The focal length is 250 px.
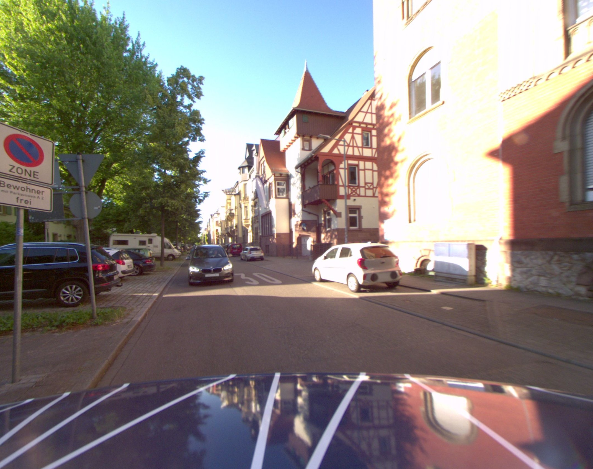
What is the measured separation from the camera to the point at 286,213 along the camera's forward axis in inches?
1092

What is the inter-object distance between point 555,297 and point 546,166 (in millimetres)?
3111

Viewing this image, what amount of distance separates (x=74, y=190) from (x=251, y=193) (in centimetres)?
3343

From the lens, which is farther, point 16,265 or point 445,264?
point 445,264

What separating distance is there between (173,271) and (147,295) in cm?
802

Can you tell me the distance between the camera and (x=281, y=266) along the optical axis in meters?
17.5

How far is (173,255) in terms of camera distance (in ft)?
89.6

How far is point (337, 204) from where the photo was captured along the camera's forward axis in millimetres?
22360

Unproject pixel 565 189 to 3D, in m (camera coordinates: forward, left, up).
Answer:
(6.25, -6.03, 0.99)

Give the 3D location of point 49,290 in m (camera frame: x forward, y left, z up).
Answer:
(5.73, 6.13, -1.39)

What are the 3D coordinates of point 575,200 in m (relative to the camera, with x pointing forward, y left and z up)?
(6.18, -6.19, 0.73)

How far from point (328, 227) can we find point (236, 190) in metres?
37.1

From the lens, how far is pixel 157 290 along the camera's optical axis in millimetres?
9270

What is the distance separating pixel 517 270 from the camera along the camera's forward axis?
700cm

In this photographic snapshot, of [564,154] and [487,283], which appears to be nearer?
[564,154]

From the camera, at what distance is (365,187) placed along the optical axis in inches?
922

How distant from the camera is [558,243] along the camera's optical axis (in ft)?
20.8

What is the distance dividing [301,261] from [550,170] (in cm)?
1495

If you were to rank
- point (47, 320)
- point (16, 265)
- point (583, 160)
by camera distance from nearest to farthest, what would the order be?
1. point (47, 320)
2. point (16, 265)
3. point (583, 160)

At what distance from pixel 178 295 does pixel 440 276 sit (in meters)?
8.92

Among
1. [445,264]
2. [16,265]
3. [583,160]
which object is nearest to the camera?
[16,265]

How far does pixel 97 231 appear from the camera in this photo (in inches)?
1167

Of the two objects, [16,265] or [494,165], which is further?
[494,165]
